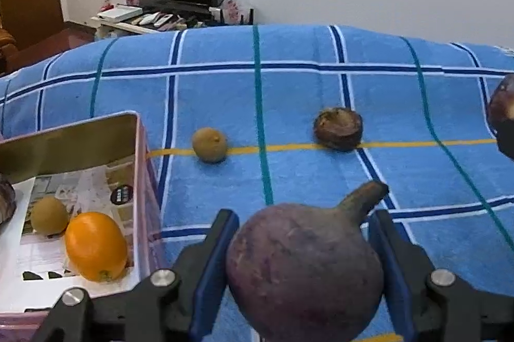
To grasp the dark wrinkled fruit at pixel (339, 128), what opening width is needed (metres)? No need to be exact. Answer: about 0.04 metres
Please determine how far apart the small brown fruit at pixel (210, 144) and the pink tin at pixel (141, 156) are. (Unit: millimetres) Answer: about 62 millimetres
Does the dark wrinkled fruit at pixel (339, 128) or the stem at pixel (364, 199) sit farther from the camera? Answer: the dark wrinkled fruit
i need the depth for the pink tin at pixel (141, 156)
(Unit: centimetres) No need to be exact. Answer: about 18 centimetres
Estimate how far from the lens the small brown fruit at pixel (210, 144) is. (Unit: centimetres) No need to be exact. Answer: about 23 centimetres
